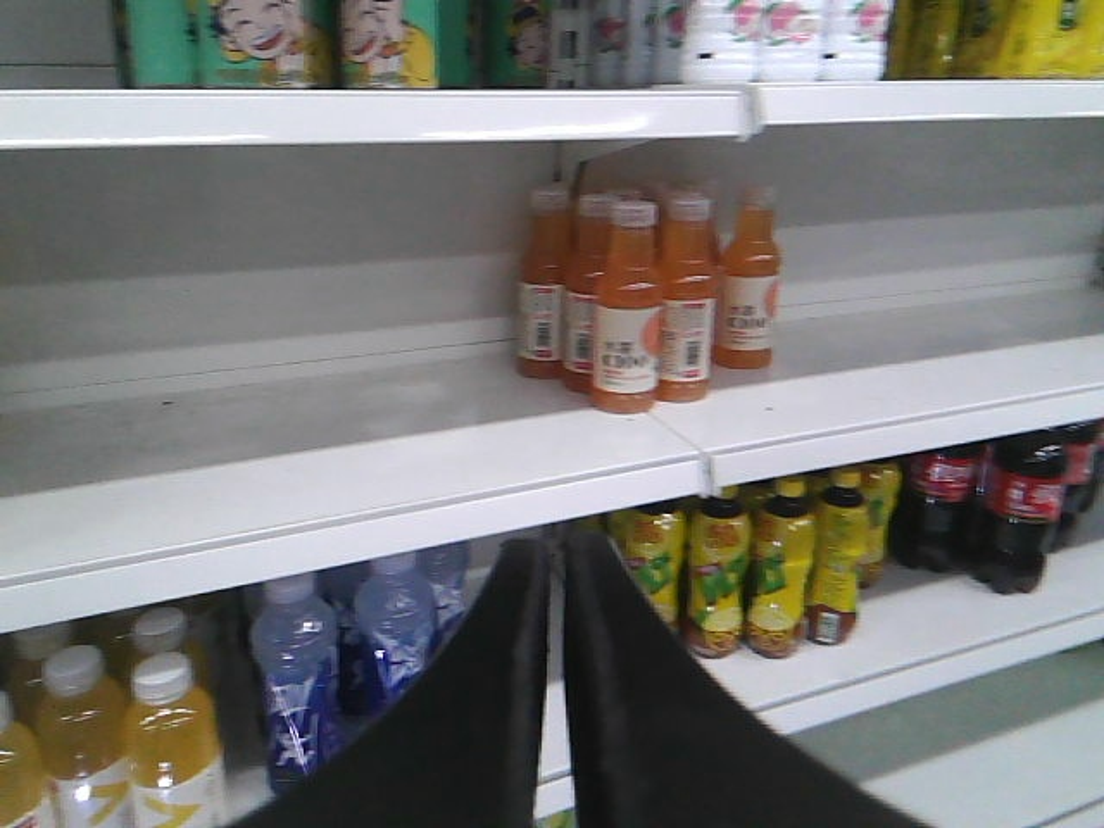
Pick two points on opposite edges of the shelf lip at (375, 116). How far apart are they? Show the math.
Actual size ≈ 3.0 cm
Edges: (375, 92), (376, 142)
Size in pixels = √((376 - 375)² + (142 - 92)²) = 50 px
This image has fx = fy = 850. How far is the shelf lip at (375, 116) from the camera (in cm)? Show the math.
Distance from the camera = focal length · actual size / size in pixels = 850 · 3.0 / 50 = 51.0 cm
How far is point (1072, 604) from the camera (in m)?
1.057
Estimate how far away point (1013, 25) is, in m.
0.852
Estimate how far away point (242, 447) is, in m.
0.706
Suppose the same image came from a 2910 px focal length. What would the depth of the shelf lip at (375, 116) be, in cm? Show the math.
Distance from the camera = focal length · actual size / size in pixels = 2910 · 3.0 / 50 = 174.6 cm
